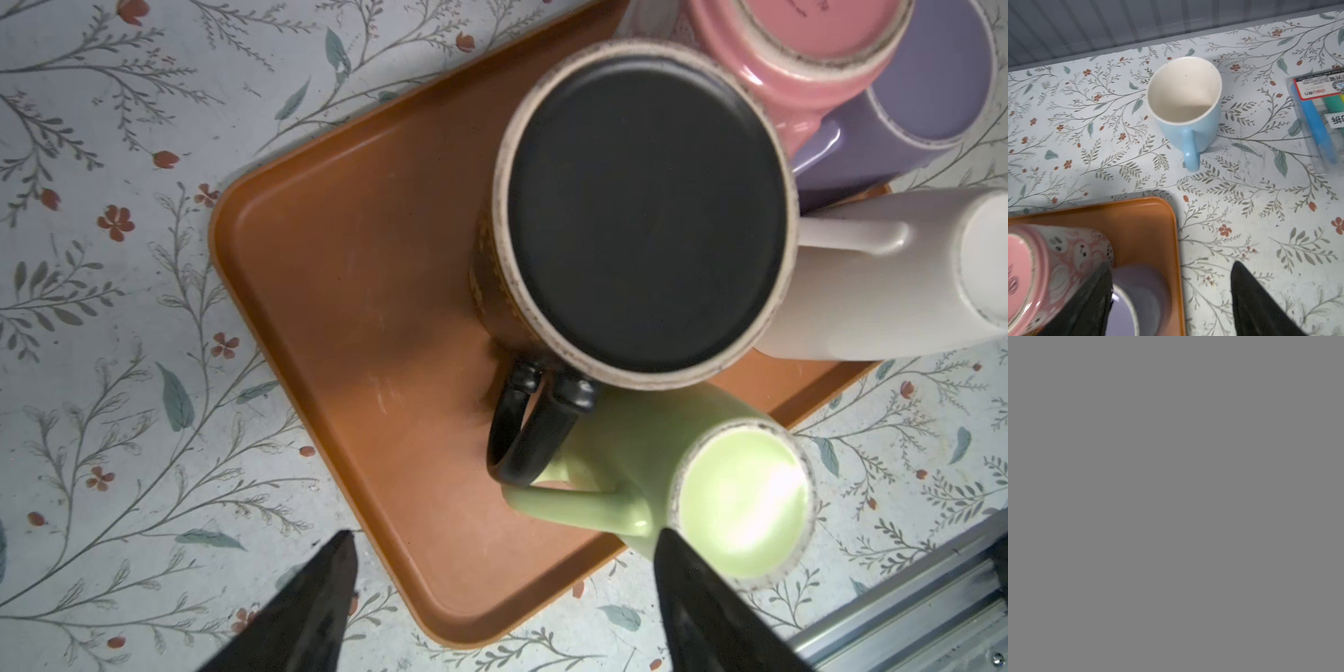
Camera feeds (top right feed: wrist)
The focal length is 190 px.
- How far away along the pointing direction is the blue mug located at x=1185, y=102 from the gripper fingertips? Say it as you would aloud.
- Twenty-one centimetres
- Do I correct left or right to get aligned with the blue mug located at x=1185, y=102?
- Right
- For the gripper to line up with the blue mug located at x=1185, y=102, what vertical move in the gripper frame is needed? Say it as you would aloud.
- Up by four centimetres
